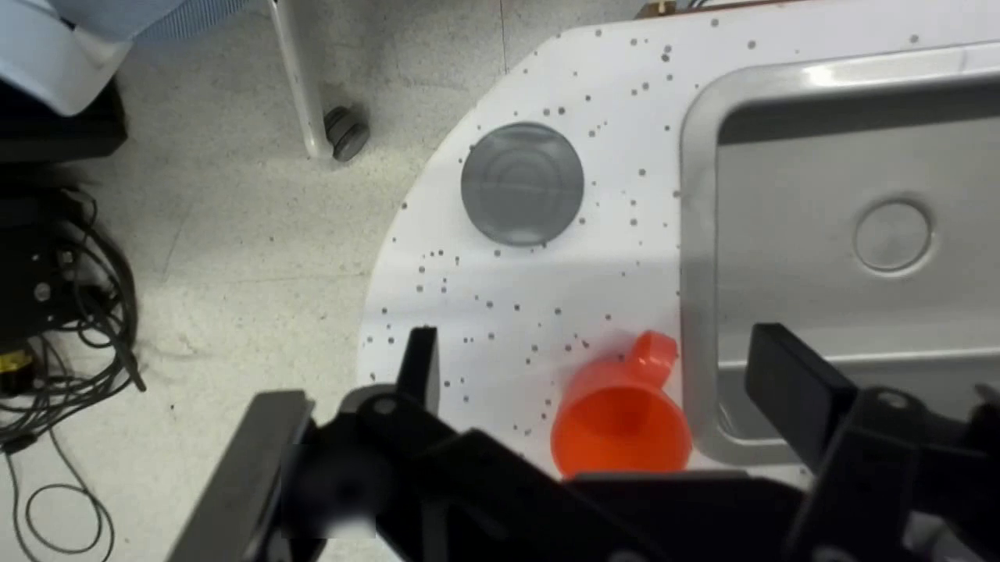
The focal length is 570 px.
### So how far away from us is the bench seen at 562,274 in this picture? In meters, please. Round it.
The bench seen at 562,274 sits about 0.27 m away.

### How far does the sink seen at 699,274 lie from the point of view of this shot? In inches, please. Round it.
It's roughly 10 in from the lens.

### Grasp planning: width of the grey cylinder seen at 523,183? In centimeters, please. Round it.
It measures about 5 cm.

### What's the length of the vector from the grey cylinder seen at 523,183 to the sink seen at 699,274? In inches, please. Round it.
Best guess: 3 in.

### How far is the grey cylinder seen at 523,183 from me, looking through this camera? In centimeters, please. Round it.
Looks like 25 cm.

